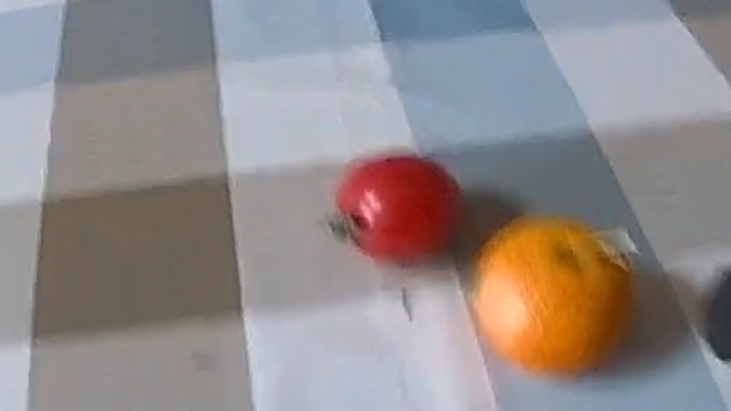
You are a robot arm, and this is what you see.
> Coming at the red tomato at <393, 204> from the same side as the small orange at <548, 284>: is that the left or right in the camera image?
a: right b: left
a
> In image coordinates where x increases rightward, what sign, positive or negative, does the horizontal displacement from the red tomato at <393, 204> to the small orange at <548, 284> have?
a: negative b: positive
b
